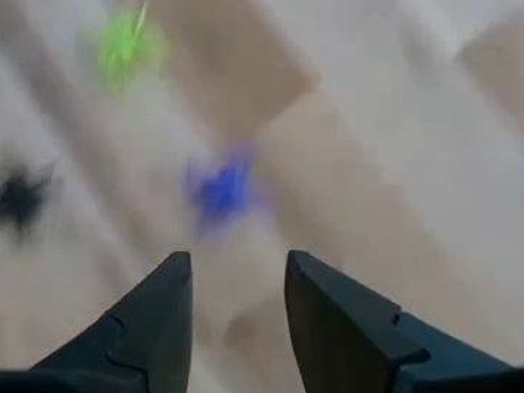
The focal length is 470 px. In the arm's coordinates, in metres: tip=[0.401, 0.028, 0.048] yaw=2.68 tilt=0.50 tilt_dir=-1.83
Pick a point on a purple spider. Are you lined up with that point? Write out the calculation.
Purple spider: pixel (225, 196)
Where the gripper would land: (246, 263)
Error right in the picture ≈ -0.007 m
Error up in the picture ≈ 0.023 m
Picture right, in the arm's axes = (cos(yaw), sin(yaw)) = (cos(2.68), sin(2.68)) = (-0.895, 0.445)
Picture up, in the arm's axes = (-sin(yaw), cos(yaw)) = (-0.445, -0.895)
Move = error right × picture right + error up × picture up = -0.007 × (-0.895, 0.445) + 0.023 × (-0.445, -0.895) = (-0.004, -0.024) m
Target = tip + move = (0.401, 0.028) + (-0.004, -0.024) = (0.397, 0.004) m
Length of the move = √((-0.004)² + (-0.024)²) = 0.024 m
Lined up (within 0.02 m)? 0.024 ≥ 0.02, so no
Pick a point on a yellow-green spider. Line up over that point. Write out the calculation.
Yellow-green spider: pixel (130, 41)
Where the gripper would land: (246, 263)
Error right in the picture ≈ -0.042 m
Error up in the picture ≈ 0.081 m
Picture right, in the arm's axes = (cos(yaw), sin(yaw)) = (cos(2.68), sin(2.68)) = (-0.895, 0.445)
Picture up, in the arm's axes = (-sin(yaw), cos(yaw)) = (-0.445, -0.895)
Move = error right × picture right + error up × picture up = -0.042 × (-0.895, 0.445) + 0.081 × (-0.445, -0.895) = (0.002, -0.091) m
Target = tip + move = (0.401, 0.028) + (0.002, -0.091) = (0.403, -0.063) m
Length of the move = √(0.002² + (-0.091)²) = 0.091 m
Lined up already (within 0.02 m)? 0.091 ≥ 0.02, so no
